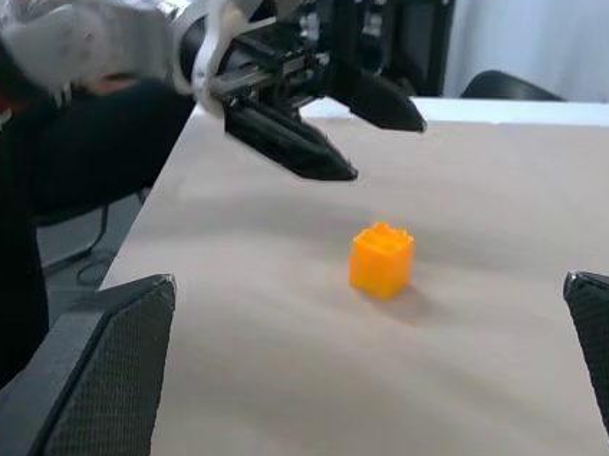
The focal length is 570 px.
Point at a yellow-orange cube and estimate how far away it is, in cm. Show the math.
Pixel: (384, 248)
Endpoints: (373, 294), (389, 225)
Apparent size = √((389 − 373)² + (294 − 225)²) = 71 px
Physical size ≈ 4.7 cm
Depth = focal length × physical size ÷ apparent size = 570 × 4.7 ÷ 71 = 37.7 cm
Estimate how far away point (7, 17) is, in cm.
32.6
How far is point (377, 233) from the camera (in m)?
0.379
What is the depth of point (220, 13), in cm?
30.4
